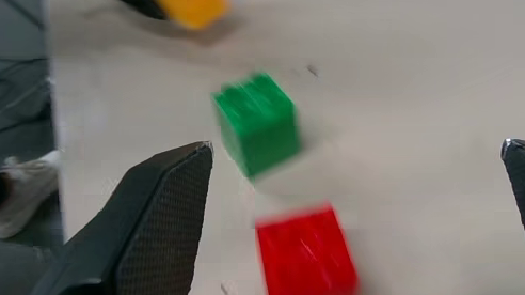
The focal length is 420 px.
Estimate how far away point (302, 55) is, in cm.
27.6
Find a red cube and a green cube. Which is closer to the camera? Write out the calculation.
Red cube: at (304, 263), depth ≈ 14.8 cm
Green cube: at (256, 119), depth ≈ 19.8 cm
Depths: 14.8 < 19.8
Closer: red cube
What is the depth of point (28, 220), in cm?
100.9
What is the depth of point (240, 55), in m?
0.279
